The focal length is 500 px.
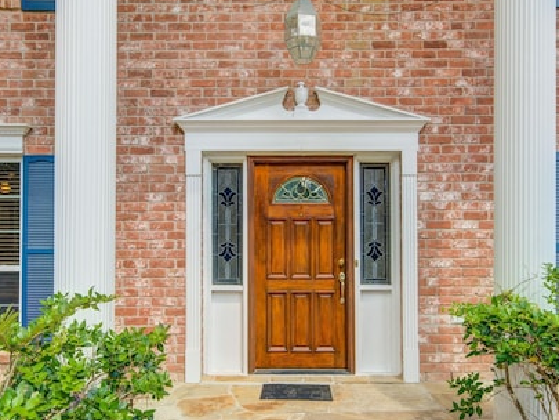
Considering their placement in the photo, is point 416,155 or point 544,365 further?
point 416,155

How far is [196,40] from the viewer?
4960 mm

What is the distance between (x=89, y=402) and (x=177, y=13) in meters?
3.80

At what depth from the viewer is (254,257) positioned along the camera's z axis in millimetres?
4921

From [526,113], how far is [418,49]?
1.93 m

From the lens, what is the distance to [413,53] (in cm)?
491

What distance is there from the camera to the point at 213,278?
4967 millimetres

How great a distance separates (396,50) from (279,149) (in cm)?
151

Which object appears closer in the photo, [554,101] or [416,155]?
[554,101]

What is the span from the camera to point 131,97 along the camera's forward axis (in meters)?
4.93

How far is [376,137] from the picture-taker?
4.82 meters

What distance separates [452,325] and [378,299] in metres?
0.74

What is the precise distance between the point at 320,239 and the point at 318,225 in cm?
14

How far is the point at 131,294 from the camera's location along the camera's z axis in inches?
190

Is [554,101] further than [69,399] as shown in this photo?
Yes

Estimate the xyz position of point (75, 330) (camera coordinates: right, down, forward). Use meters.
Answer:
(-1.12, 0.67, 2.73)

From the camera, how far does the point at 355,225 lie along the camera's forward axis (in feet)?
16.1

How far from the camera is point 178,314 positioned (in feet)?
15.8

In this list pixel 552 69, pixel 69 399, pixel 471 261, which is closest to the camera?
pixel 69 399

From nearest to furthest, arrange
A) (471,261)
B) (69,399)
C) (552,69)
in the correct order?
(69,399) < (552,69) < (471,261)

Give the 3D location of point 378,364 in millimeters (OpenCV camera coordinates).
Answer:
(992, 1537, 4880)

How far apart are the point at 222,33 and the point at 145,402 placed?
3.48 m

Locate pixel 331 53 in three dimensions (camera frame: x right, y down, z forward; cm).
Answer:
(51, -152, 493)
